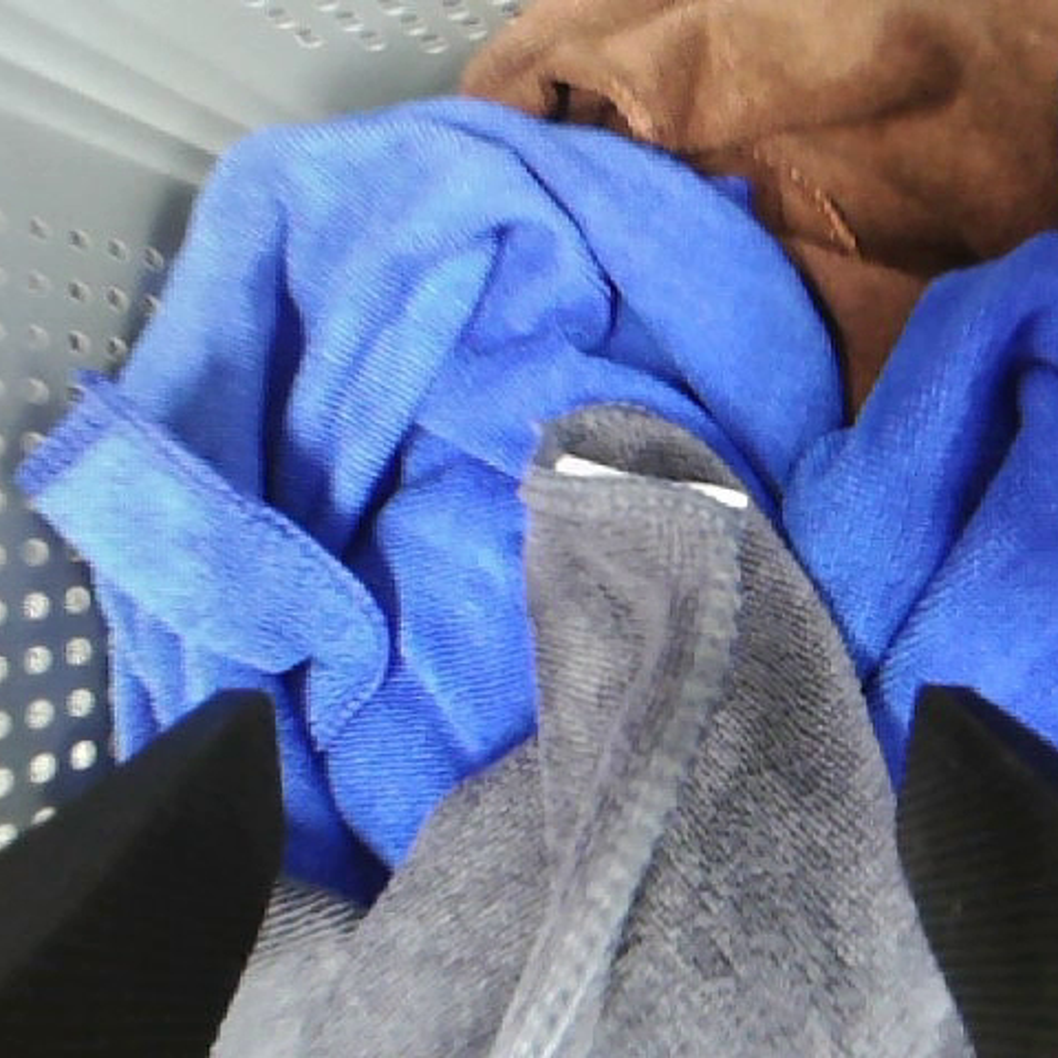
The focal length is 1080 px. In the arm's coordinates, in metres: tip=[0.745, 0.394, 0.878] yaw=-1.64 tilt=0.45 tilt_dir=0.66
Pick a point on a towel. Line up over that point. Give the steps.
Towel: pixel (660, 752)
Going straight down, the gripper lands at: (622, 733)
Error right in the image ~ 0.005 m
Error up in the image ~ -0.001 m
Image right, in the arm's axes = (cos(yaw), sin(yaw)) = (cos(-1.64), sin(-1.64)) = (-0.069, -0.998)
Image up, in the arm's axes = (-sin(yaw), cos(yaw)) = (0.998, -0.069)
Move = error right * image right + error up * image up = 0.005 * (-0.069, -0.998) + (-0.001) * (0.998, -0.069) = (-0.001, -0.005) m
Goal = tip + move = (0.745, 0.394) + (-0.001, -0.005) = (0.744, 0.389) m
Length of the move = sqrt((-0.001)**2 + (-0.005)**2) = 0.005 m
Lined up before the move (within 0.02 m)? 0.005 < 0.02, so yes
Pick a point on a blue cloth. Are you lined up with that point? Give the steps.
Blue cloth: pixel (397, 333)
Going straight down, the gripper lands at: (622, 733)
Error right in the image ~ -0.060 m
Error up in the image ~ 0.056 m
Image right, in the arm's axes = (cos(yaw), sin(yaw)) = (cos(-1.64), sin(-1.64)) = (-0.069, -0.998)
Image up, in the arm's axes = (-sin(yaw), cos(yaw)) = (0.998, -0.069)
Move = error right * image right + error up * image up = -0.060 * (-0.069, -0.998) + 0.056 * (0.998, -0.069) = (0.060, 0.056) m
Goal = tip + move = (0.745, 0.394) + (0.060, 0.056) = (0.805, 0.450) m
Length of the move = sqrt(0.060**2 + 0.056**2) = 0.082 m
Lined up (within 0.02 m)? 0.082 >= 0.02, so no
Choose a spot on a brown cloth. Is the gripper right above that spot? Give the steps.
Brown cloth: pixel (858, 113)
Going straight down, the gripper lands at: (622, 733)
Error right in the image ~ 0.021 m
Error up in the image ~ 0.103 m
Image right, in the arm's axes = (cos(yaw), sin(yaw)) = (cos(-1.64), sin(-1.64)) = (-0.069, -0.998)
Image up, in the arm's axes = (-sin(yaw), cos(yaw)) = (0.998, -0.069)
Move = error right * image right + error up * image up = 0.021 * (-0.069, -0.998) + 0.103 * (0.998, -0.069) = (0.101, -0.028) m
Goal = tip + move = (0.745, 0.394) + (0.101, -0.028) = (0.846, 0.366) m
Length of the move = sqrt(0.101**2 + (-0.028)**2) = 0.105 m
Lined up (within 0.02 m)? 0.105 >= 0.02, so no
